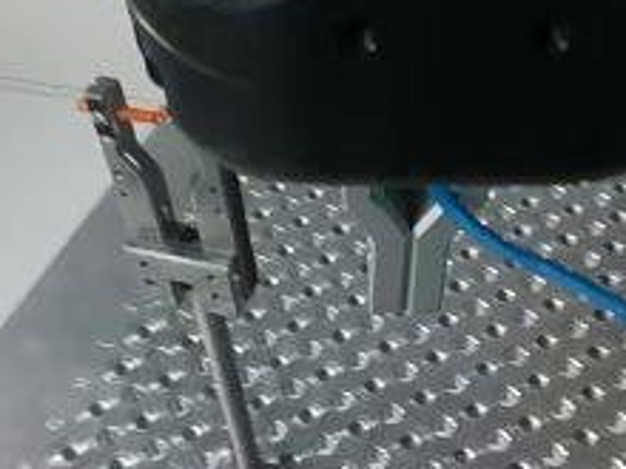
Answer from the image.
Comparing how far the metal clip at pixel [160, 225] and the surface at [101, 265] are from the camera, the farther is the surface at [101, 265].
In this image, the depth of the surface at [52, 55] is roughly one hundred sixty-five centimetres.
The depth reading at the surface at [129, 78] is one hundred sixty-three centimetres.
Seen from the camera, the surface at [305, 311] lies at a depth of thirty-seven centimetres.
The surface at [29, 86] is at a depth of one hundred seventy-three centimetres.
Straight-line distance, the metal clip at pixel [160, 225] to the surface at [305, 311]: fifteen centimetres.
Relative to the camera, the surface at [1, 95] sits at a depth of one hundred seventy-five centimetres.
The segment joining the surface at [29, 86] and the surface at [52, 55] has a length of eleven centimetres.
